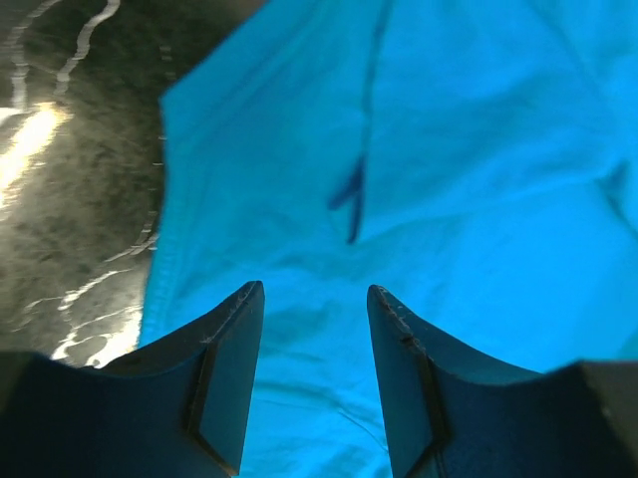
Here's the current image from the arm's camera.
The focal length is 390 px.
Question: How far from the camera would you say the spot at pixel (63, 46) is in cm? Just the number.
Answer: 13.8

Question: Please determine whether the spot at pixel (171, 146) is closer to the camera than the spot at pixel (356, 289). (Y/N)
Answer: Y

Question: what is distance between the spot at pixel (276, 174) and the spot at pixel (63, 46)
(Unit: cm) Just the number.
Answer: 9.1

